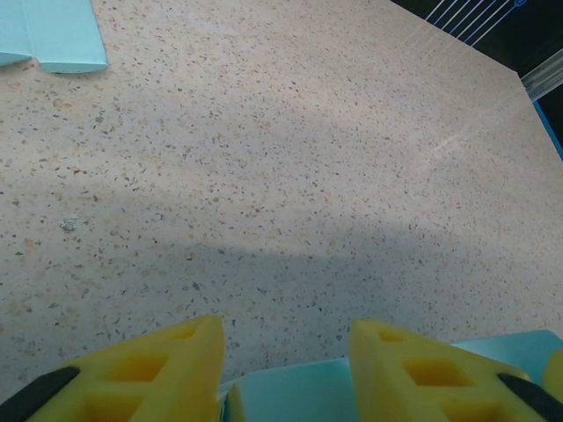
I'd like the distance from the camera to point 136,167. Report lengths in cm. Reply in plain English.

I'd say 20.6 cm.

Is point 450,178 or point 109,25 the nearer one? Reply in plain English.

That would be point 109,25.

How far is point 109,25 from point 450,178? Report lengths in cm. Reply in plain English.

Around 34.3 cm, point to point.

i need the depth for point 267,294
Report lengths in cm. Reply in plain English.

About 21.0 cm.

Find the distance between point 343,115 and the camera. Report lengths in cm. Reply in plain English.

Estimated at 32.5 cm.

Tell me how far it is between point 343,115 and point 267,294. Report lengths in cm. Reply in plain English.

19.4 cm

